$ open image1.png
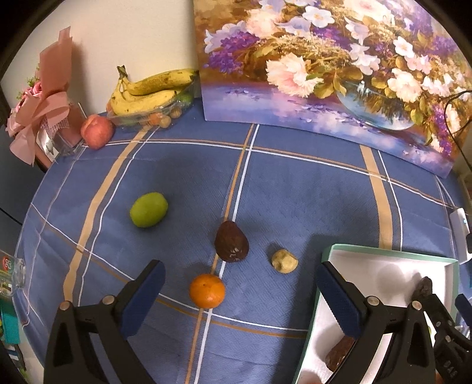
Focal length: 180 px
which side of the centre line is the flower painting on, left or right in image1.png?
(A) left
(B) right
(B) right
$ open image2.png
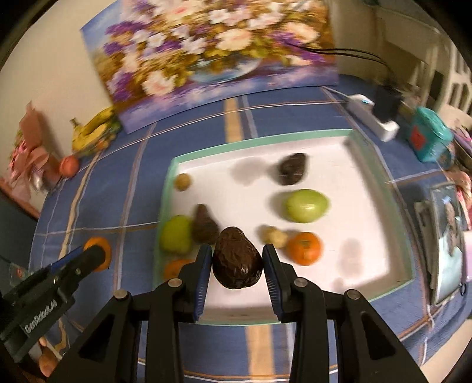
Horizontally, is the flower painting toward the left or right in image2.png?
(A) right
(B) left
(B) left
